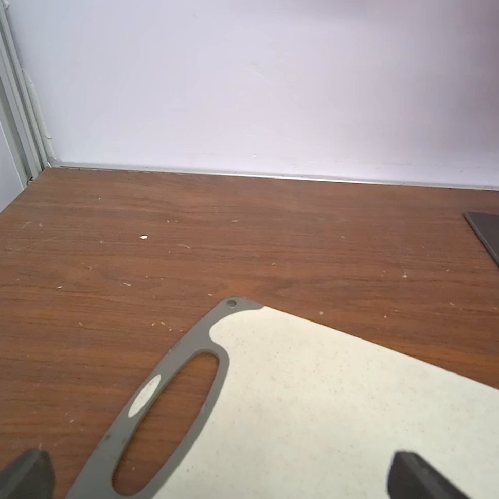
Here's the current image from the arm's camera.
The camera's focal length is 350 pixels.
Please say if the oval handle cutout near column 172, row 414 is on the left or right of the tool. Tell me briefly.
I'm going with left.
Is the cutting board near column 275, row 472 within a radius of 0.2 meters around the gripper fingertips? (yes/no)
Yes.
How far forward, along the gripper's axis, is the oval handle cutout near column 172, row 414 from the tips of the jaws? Tell me briefly.
0.078 meters along the approach axis.
